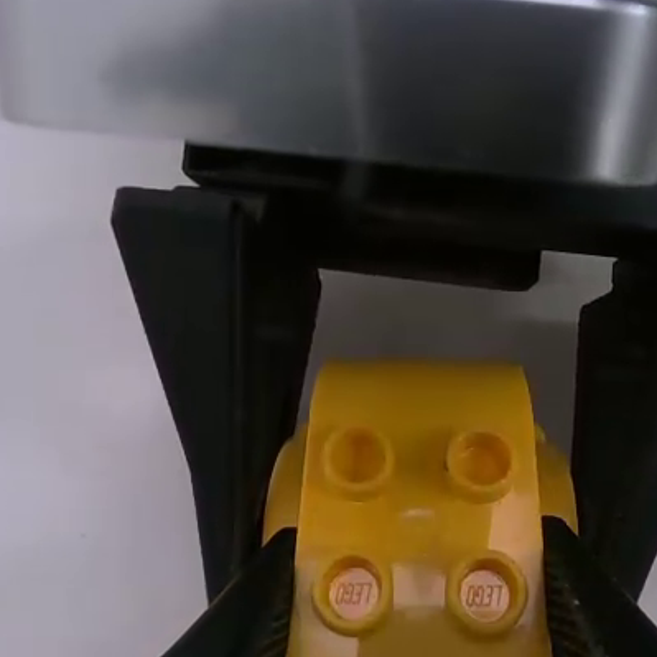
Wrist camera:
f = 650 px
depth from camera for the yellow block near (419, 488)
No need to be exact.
9 cm
